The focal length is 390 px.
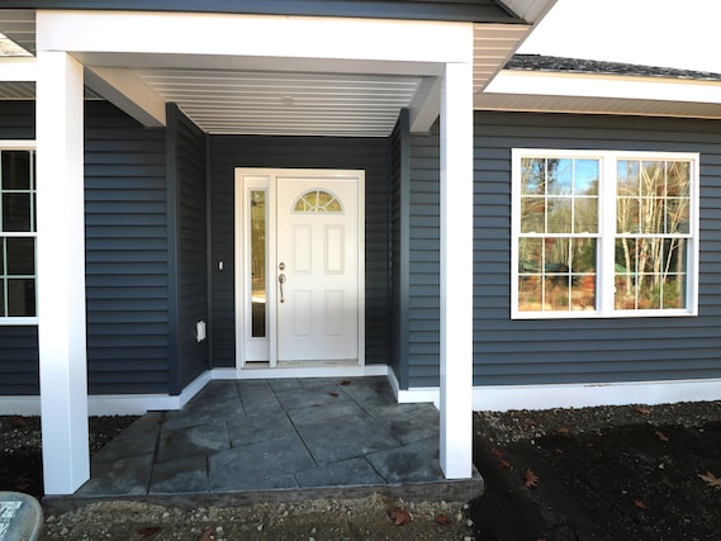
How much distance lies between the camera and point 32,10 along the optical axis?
2076 millimetres

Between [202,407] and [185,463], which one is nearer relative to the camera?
[185,463]

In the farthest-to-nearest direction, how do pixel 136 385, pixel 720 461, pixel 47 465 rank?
pixel 136 385 > pixel 720 461 > pixel 47 465

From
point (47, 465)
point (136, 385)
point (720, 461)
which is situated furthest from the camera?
point (136, 385)

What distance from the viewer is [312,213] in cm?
418

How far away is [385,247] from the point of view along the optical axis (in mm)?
4157

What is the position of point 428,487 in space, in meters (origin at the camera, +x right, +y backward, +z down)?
(0.40, -2.24, 1.25)

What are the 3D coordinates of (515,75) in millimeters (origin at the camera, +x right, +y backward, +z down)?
(1260, -3136, -1593)

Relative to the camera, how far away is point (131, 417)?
3.41 meters

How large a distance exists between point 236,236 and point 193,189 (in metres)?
0.63

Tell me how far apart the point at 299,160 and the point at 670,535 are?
4044 millimetres

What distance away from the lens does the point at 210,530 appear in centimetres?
206

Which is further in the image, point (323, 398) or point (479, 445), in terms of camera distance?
point (323, 398)

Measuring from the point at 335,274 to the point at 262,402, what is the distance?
148cm

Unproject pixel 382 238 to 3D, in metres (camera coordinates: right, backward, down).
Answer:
(0.23, -4.15, -0.34)

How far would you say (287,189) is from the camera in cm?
414

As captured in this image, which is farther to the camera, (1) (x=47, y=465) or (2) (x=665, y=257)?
(2) (x=665, y=257)

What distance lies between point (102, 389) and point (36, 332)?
2.56 feet

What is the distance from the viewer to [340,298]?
165 inches

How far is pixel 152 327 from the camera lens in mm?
3475

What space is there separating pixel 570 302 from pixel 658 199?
136cm

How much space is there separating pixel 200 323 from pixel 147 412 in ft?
2.90

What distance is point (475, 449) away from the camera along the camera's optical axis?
2869 mm
